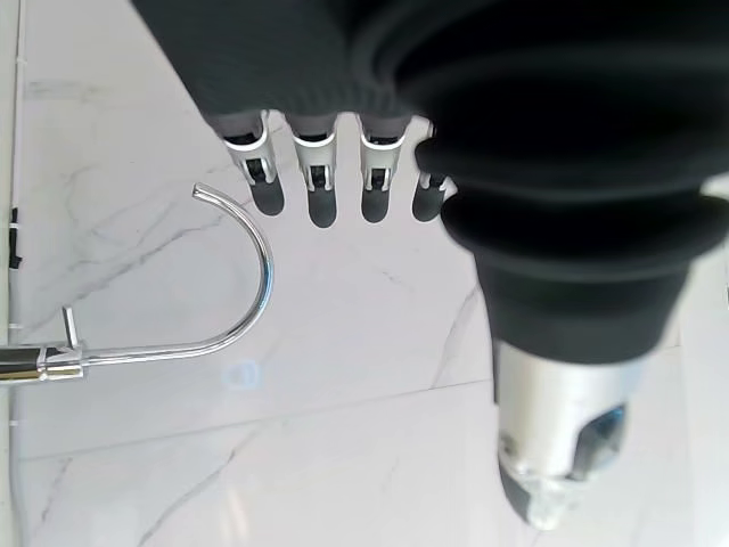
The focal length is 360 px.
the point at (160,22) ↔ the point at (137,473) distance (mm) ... 616
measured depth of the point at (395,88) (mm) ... 66
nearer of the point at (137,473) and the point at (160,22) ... point at (160,22)
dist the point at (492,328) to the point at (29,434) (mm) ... 628
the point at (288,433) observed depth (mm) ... 601
